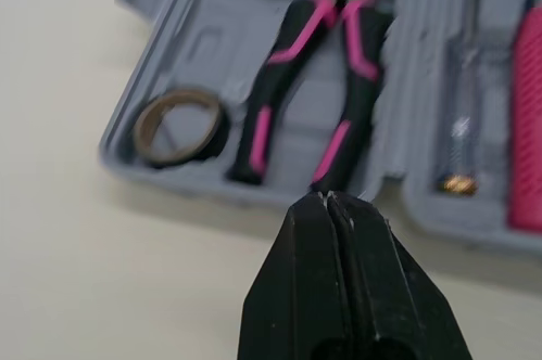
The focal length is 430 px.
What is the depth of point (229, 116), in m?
0.19
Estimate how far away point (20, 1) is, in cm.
27.0
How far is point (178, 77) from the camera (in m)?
0.20
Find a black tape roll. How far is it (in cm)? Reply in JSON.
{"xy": [212, 142], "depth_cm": 18.0}
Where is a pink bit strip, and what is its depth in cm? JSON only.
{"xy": [325, 11], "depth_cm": 19.5}
